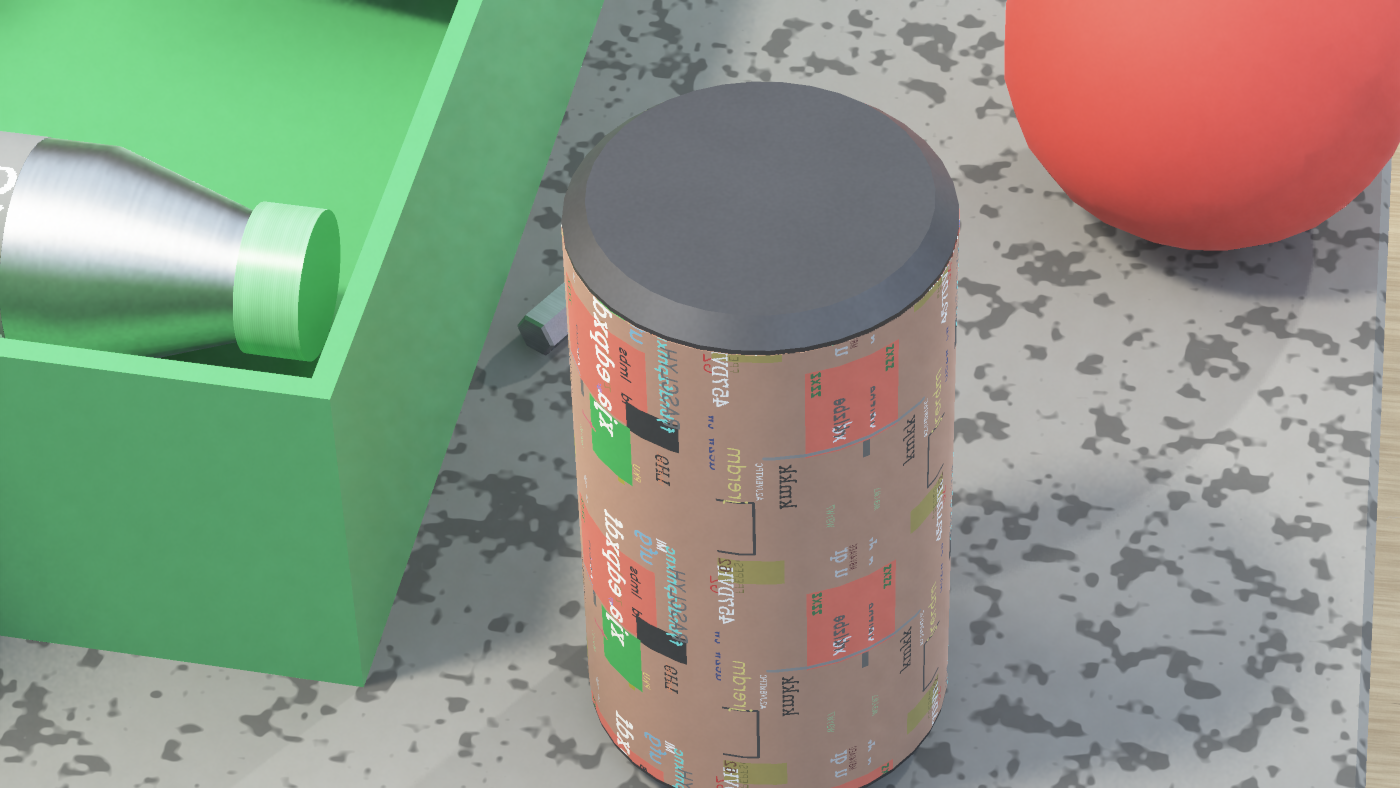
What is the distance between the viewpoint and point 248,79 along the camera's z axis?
2.995 ft

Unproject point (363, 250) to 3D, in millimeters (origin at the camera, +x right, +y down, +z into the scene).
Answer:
(-60, -26, 767)

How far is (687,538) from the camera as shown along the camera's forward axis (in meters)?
0.718

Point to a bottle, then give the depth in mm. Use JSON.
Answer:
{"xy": [154, 258], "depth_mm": 821}

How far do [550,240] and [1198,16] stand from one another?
14.6cm

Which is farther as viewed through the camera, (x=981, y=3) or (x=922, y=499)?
(x=981, y=3)

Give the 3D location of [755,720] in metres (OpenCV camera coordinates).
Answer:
(0.010, 0.057, 0.747)

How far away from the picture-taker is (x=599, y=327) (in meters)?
0.699

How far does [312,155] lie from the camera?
89.5cm

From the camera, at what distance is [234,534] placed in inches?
30.29

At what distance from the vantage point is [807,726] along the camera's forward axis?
2.455 feet

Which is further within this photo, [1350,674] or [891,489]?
[1350,674]

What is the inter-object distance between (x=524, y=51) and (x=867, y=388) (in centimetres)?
18.8

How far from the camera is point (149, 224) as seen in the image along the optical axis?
0.822 meters

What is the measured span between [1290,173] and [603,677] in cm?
17.4

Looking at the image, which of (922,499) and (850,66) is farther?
(850,66)

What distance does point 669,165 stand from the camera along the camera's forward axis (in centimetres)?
71.0

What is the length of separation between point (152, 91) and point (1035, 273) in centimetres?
19.4
